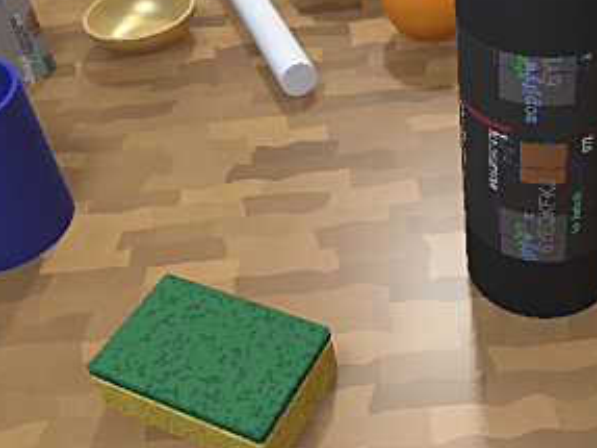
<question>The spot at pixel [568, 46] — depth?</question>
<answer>The distance between the lens and the spot at pixel [568, 46] is 30.3 cm.</answer>
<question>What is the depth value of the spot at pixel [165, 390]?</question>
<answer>Looking through the camera, the spot at pixel [165, 390] is about 38.1 cm away.</answer>
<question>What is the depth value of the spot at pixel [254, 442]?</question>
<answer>The z-distance from the camera to the spot at pixel [254, 442] is 36.4 cm.</answer>
